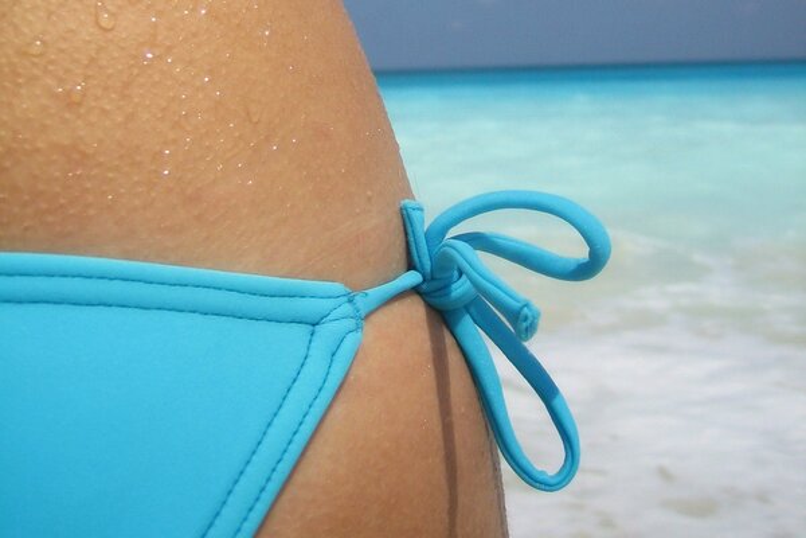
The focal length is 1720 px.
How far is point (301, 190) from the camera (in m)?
0.56
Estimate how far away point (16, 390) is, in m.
0.52
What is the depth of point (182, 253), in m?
0.54
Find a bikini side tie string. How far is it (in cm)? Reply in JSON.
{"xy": [495, 299], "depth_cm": 59.0}
